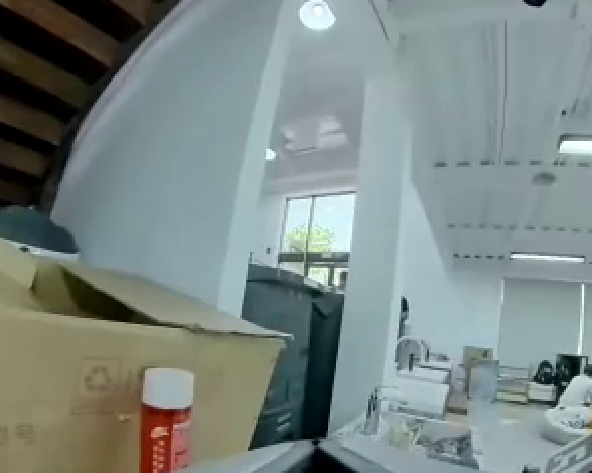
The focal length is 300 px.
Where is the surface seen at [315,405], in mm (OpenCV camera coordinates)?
(99, 881, 1423)

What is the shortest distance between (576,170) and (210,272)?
377.6 cm

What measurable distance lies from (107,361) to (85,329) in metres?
0.048

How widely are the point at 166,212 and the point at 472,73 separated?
2.268m

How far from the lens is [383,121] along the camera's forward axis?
176.6cm

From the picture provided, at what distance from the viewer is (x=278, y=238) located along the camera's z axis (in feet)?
17.353

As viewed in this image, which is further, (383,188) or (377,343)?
(383,188)

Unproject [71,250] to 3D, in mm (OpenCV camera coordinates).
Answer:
(-890, 24, 1065)

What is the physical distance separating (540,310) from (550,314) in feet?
0.659

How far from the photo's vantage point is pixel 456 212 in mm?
4500

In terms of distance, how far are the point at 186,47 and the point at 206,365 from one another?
4.981ft

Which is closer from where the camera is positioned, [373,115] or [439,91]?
[373,115]

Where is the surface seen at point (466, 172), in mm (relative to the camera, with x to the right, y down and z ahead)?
(1912, -788, 3226)

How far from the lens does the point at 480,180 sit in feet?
10.742

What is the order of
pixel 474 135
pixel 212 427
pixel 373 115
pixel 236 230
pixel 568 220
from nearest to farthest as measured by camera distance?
pixel 212 427 → pixel 236 230 → pixel 373 115 → pixel 474 135 → pixel 568 220

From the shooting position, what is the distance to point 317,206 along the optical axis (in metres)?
5.223

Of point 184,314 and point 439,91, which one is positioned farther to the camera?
point 439,91

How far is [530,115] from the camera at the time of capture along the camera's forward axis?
2.166 m

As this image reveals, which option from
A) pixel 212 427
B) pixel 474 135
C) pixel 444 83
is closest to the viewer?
pixel 212 427

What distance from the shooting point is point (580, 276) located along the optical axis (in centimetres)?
439.7

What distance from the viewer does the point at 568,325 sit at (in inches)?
163.24

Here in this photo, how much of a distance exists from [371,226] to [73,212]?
1654 millimetres

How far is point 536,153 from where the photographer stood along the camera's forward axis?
2.578 meters
